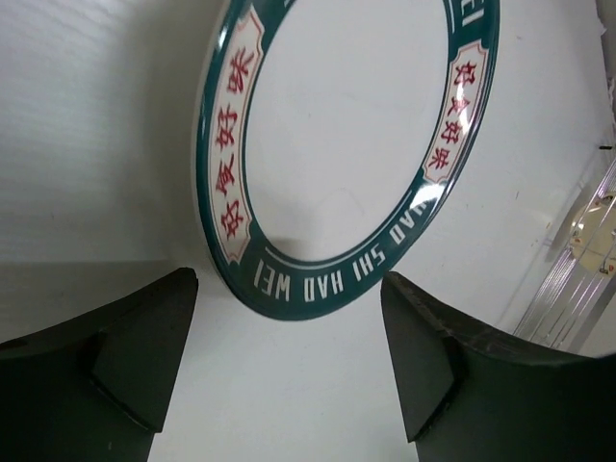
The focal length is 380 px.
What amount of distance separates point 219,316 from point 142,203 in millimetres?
70

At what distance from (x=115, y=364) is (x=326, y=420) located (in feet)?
0.901

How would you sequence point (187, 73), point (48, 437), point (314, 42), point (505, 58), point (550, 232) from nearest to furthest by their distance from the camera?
point (48, 437) → point (187, 73) → point (314, 42) → point (505, 58) → point (550, 232)

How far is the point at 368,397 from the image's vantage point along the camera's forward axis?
0.369m

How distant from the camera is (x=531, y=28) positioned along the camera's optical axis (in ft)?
0.849

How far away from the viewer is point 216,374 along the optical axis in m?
0.193

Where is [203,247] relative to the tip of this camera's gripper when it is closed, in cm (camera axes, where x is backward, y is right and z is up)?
(-0.2, -3.4, 1.2)

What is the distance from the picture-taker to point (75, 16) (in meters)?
0.092

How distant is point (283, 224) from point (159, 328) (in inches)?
3.08

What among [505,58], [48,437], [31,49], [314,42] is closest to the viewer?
[48,437]

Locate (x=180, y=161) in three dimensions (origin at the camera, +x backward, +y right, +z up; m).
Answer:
(-0.129, -0.041, 0.025)

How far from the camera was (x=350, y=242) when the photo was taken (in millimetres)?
220

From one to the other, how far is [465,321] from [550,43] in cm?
30.2

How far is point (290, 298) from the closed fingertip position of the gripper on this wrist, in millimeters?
31

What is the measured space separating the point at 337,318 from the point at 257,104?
0.160 m

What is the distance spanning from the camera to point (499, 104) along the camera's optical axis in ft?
0.906

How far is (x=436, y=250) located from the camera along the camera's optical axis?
1.044 feet

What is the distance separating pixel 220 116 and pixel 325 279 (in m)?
0.113

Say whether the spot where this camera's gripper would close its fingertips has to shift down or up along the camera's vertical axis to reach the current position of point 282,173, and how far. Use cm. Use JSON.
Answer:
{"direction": "up", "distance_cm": 4.3}

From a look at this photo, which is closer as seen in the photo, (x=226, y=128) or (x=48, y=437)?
(x=48, y=437)

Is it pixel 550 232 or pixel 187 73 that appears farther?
pixel 550 232

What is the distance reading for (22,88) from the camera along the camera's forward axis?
92mm

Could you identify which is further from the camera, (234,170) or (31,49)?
(234,170)

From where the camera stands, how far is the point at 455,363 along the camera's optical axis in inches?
2.96

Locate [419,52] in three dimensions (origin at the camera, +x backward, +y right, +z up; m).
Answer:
(-0.185, 0.058, 0.090)

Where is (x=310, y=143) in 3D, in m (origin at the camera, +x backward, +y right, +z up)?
(-0.164, 0.004, 0.039)

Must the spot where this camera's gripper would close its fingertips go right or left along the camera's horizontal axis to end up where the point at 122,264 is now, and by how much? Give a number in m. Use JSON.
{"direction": "left", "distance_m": 0.057}
